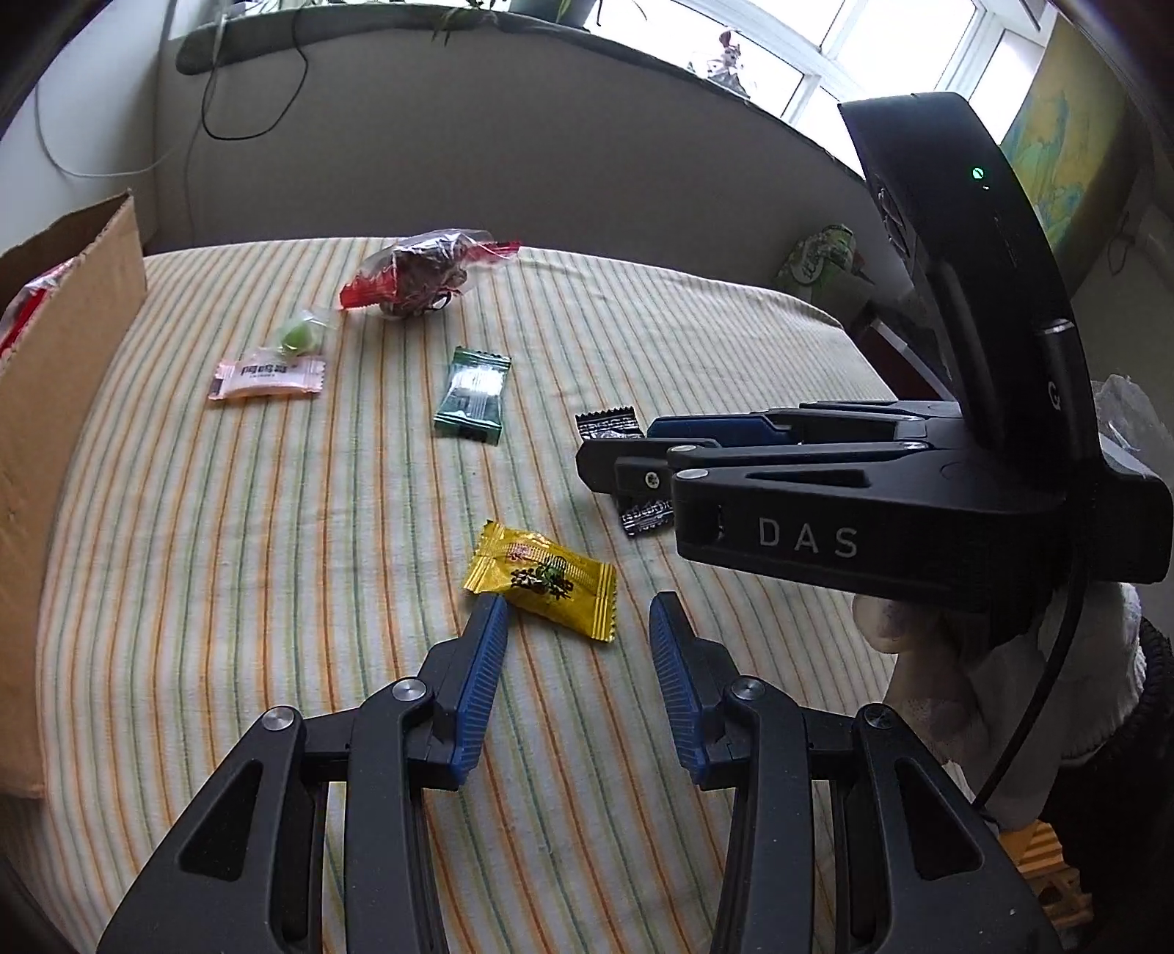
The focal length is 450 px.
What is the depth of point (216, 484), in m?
0.116
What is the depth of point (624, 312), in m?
0.251
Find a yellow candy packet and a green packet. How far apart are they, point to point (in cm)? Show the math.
Yellow candy packet: pixel (569, 588), depth ≈ 13.2 cm
Green packet: pixel (470, 409), depth ≈ 16.5 cm
Difference in the image plane ≈ 7.0 cm
Depth difference = 16.5 - 13.2 = 3.3 cm
Straight-line distance = √(difference in the image plane² + depth difference²) = √(7.0² + 3.3²) = 7.7 cm
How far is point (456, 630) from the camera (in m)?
0.119
